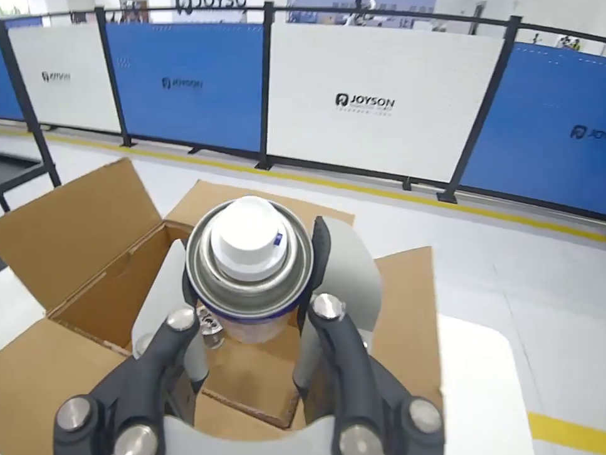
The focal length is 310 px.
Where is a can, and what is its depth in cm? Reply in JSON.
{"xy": [250, 252], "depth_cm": 8.6}
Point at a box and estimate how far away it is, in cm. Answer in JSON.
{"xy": [89, 248], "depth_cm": 40.9}
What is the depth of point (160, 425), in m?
0.063
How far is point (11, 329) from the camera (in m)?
0.529
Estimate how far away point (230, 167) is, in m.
2.589
